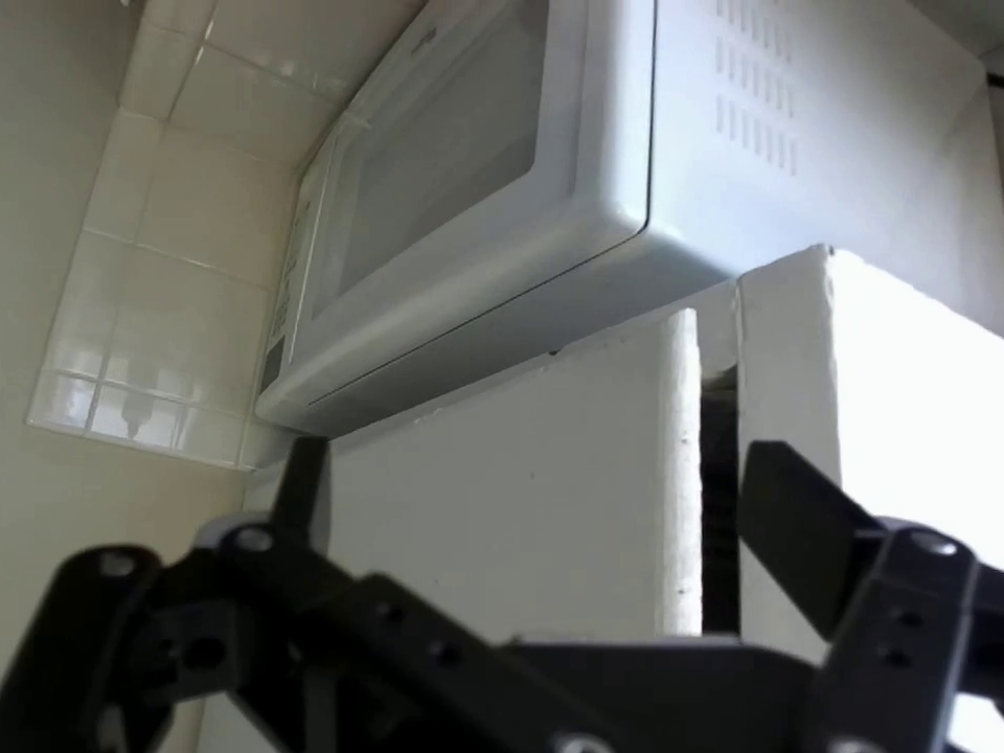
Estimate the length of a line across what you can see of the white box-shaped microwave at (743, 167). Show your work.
Physical span ≈ 60.9 cm
Edge pixels: (294, 229), (991, 134)
Span in the image = √((991 − 294)² + (229 − 134)²) = 703 px
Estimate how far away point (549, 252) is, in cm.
40.1
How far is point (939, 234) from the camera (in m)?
0.514
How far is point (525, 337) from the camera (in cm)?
49.2
